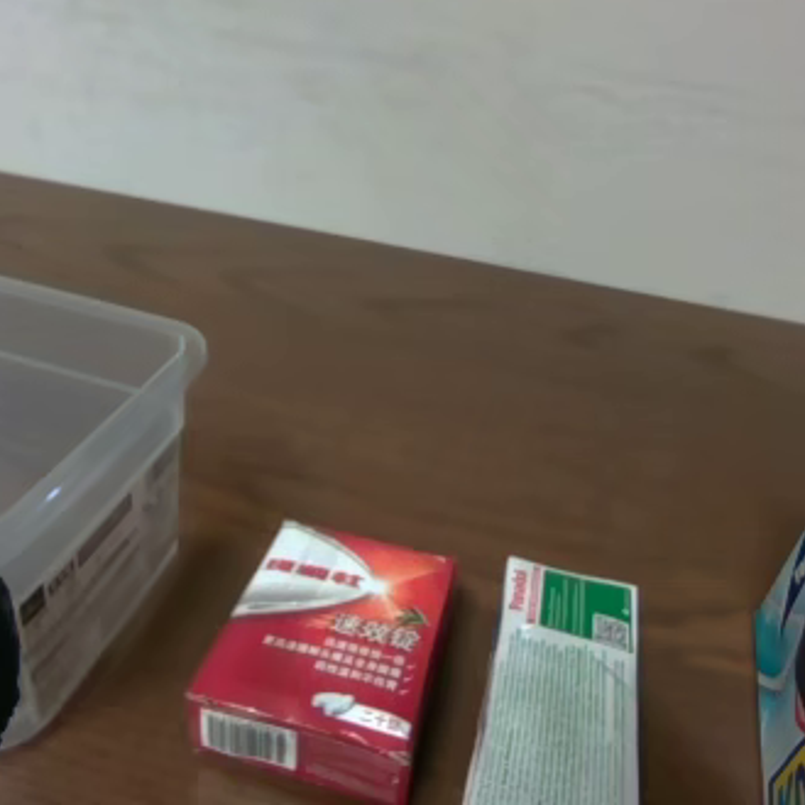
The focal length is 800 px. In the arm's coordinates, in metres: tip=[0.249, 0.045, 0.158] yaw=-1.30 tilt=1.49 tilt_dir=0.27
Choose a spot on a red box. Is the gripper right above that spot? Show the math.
Red box: at (311, 678)
Where the gripper would land: below the image
Error right in the image: about -0.022 m
Error up in the image: about 0.101 m
Image right, in the arm's axes = (cos(yaw), sin(yaw)) = (cos(-1.30), sin(-1.30)) = (0.267, -0.964)
Image up, in the arm's axes = (-sin(yaw), cos(yaw)) = (0.964, 0.267)
Move = error right * image right + error up * image up = -0.022 * (0.267, -0.964) + 0.101 * (0.964, 0.267) = (0.091, 0.048) m
New position = tip + move = (0.249, 0.045) + (0.091, 0.048) = (0.340, 0.093) m
Length of the move = sqrt(0.091^2 + 0.048^2) = 0.103 m
Lined up (within 0.02 m)? 0.103 >= 0.02, so no
